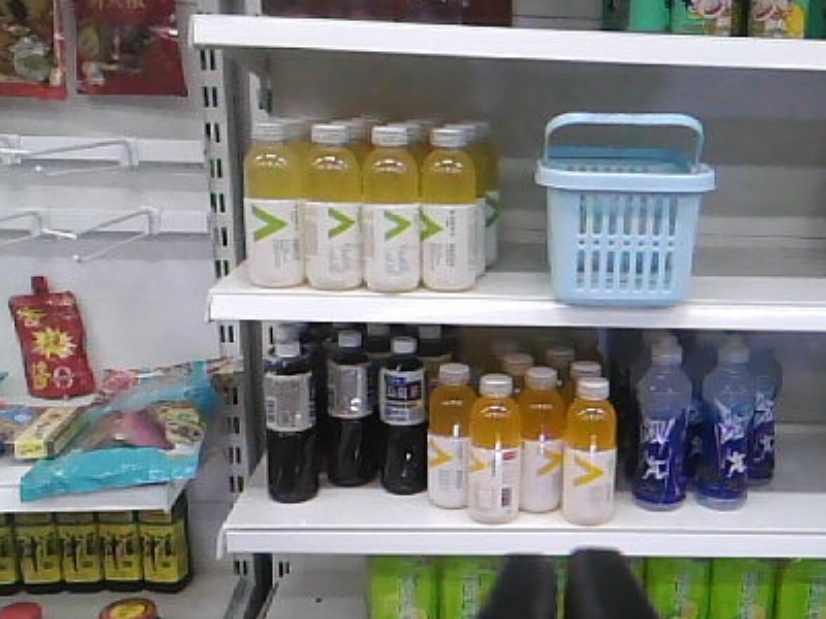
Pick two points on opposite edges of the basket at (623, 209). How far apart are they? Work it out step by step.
Actual size ≈ 16.5 cm
Edges: (548, 209), (699, 209)
Apparent size = 699 - 548 = 151 px
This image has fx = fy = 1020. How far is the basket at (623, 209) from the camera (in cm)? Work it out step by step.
Distance from the camera = focal length × actual size / apparent size = 1020 × 16.5 / 151 = 111.5 cm
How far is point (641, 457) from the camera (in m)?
1.333
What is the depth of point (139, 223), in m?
1.431
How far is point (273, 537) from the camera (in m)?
1.239
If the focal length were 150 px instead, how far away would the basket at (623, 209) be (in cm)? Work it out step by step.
Distance from the camera = focal length × actual size / apparent size = 150 × 16.5 / 151 = 16.4 cm
